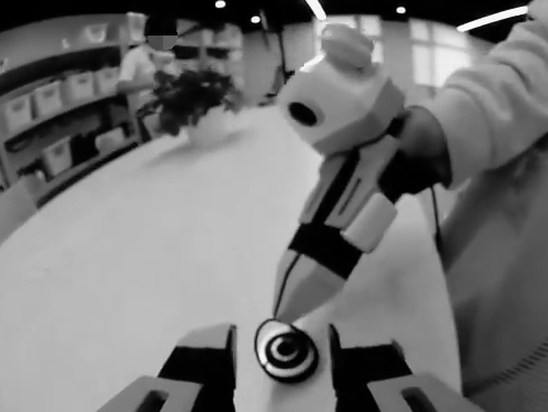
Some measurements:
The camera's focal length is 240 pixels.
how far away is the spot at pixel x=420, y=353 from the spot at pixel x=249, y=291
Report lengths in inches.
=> 6.6 inches.
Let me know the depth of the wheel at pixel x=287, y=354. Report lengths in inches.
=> 5.4 inches.
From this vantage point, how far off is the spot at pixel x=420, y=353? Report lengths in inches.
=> 5.1 inches.
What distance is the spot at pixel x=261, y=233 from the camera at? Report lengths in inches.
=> 11.8 inches.
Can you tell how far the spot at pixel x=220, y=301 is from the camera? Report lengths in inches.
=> 8.3 inches.
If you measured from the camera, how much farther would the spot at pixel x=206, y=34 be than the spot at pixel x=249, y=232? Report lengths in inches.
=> 97.5 inches.
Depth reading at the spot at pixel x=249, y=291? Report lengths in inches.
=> 8.6 inches.
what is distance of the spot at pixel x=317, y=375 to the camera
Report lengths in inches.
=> 5.4 inches.
